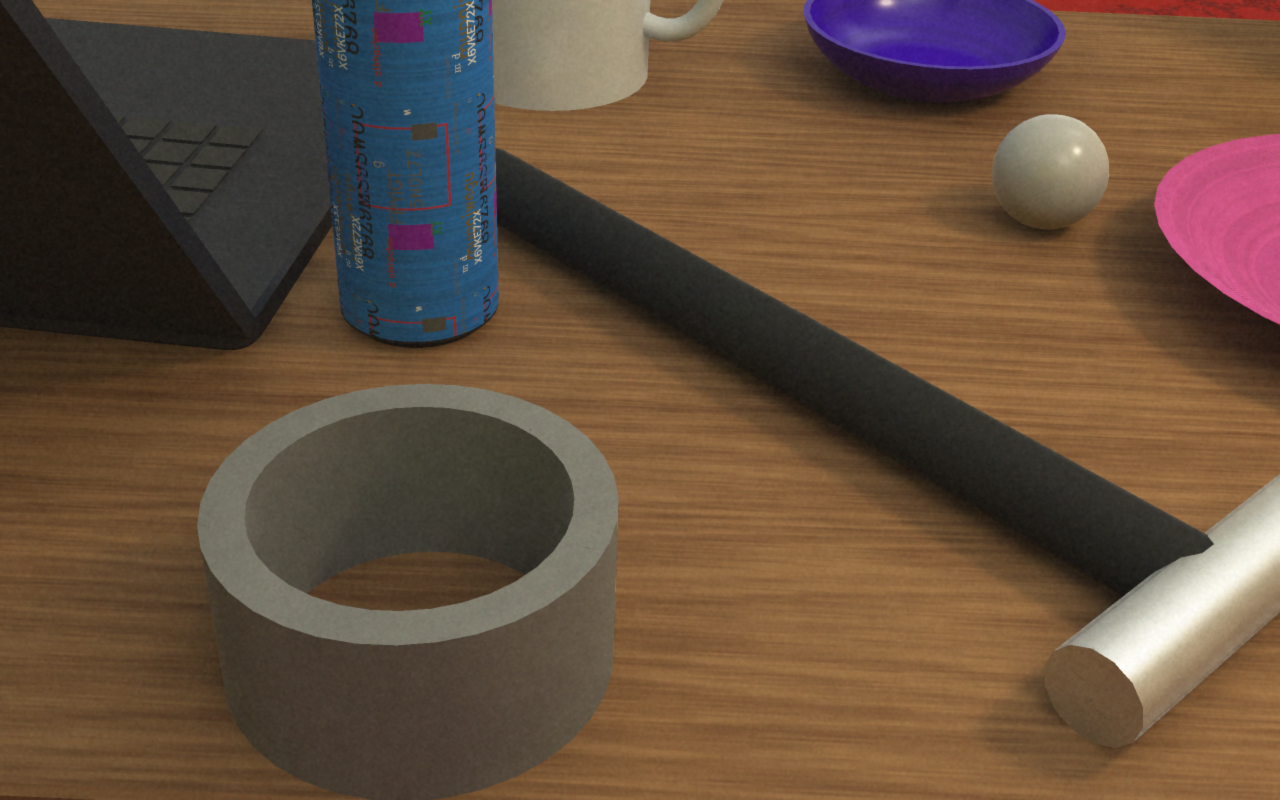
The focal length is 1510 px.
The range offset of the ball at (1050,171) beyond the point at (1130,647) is twenty centimetres.
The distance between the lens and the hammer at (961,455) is forty-two centimetres.
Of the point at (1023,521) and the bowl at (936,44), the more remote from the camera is the bowl at (936,44).
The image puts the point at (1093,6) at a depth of two hundred sixty-three centimetres.
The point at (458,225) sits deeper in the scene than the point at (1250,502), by seven centimetres.
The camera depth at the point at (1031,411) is forty-eight centimetres.
